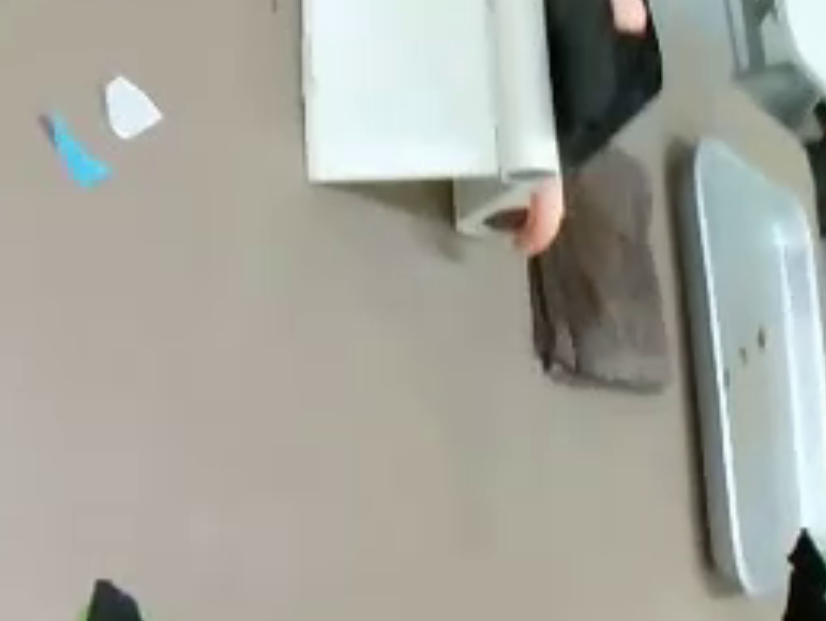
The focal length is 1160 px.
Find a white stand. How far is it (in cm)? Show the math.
Position in the image: (429, 85)
Endpoints: (307, 104), (547, 83)
Span in the image = √((547 − 307)² + (104 − 83)²) = 241 px
Real span ≈ 10.8 cm
Distance = focal length × real span / span in the image = 1160 × 10.8 / 241 = 52.0 cm
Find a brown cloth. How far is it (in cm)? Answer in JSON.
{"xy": [599, 326], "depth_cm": 70.4}
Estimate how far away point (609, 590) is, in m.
0.695
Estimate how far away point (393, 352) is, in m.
0.544
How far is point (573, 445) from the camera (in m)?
0.685
